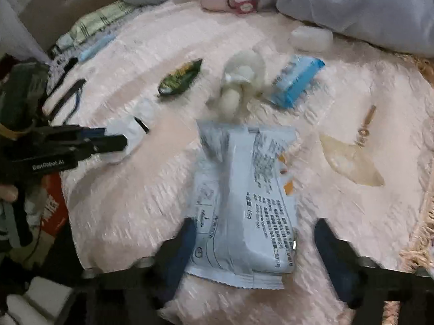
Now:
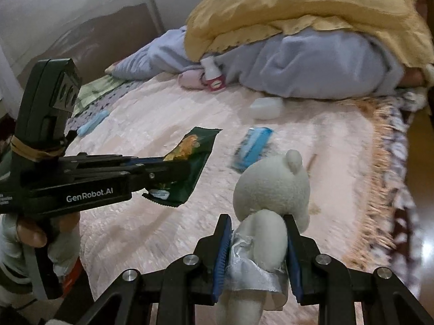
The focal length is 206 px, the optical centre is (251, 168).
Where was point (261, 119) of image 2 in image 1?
[303, 49]
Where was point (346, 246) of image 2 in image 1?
[408, 238]
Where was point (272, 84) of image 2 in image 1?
[324, 12]
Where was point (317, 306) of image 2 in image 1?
hidden
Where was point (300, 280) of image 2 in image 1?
on the gripper
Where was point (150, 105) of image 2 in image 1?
[163, 26]
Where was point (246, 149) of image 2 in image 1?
[289, 79]
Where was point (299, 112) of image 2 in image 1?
[351, 53]
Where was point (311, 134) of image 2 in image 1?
[367, 80]
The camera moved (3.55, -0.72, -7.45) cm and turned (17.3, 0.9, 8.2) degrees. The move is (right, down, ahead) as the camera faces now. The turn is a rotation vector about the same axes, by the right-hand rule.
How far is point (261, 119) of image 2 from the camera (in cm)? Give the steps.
In image 1: (303, 49)
Lens distortion: too large to triangulate
Depth by eye ≈ 39.0 cm
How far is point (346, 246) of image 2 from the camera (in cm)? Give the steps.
In image 1: (408, 238)
Lens distortion: too large to triangulate
Depth by eye ≈ 17.5 cm
